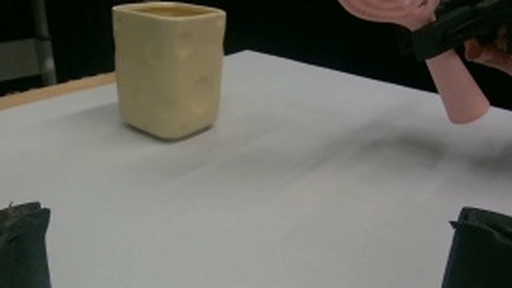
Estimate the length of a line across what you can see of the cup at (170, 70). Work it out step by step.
Physical span ≈ 9.8 cm
Edges: (115, 70), (221, 70)
Span in pixels = 221 - 115 = 106 px
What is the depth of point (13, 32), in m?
1.738
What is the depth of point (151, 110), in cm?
36.9
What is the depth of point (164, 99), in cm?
35.6
